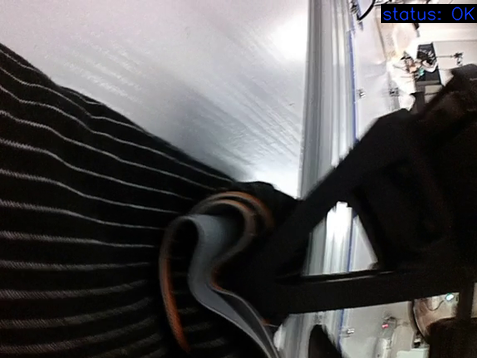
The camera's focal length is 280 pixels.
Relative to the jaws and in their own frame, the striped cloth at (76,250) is 46 mm left, 49 mm up and 13 mm back.
